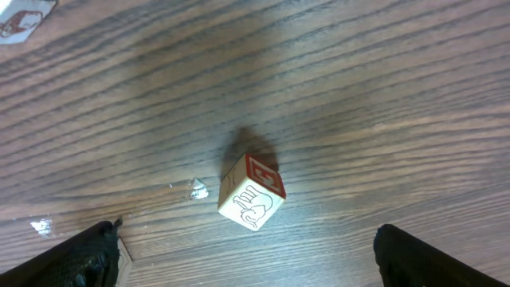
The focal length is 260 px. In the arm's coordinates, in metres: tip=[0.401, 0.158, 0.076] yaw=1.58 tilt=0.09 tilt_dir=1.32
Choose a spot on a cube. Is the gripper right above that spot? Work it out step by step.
Cube: at (252, 191)
Going straight down, the gripper lands at: (241, 141)
Error right in the image ≈ 0.005 m
Error up in the image ≈ -0.017 m
Image right, in the arm's axes = (cos(yaw), sin(yaw)) = (cos(1.58), sin(1.58)) = (-0.009, 1.000)
Image up, in the arm's axes = (-sin(yaw), cos(yaw)) = (-1.000, -0.009)
Move = error right × image right + error up × image up = 0.005 × (-0.009, 1.000) + (-0.017) × (-1.000, -0.009) = (0.017, 0.005) m
New position = tip + move = (0.401, 0.158) + (0.017, 0.005) = (0.418, 0.163) m
Length of the move = √(0.017² + 0.005²) = 0.018 m
Lined up (within 0.02 m)? 0.018 < 0.02, so yes
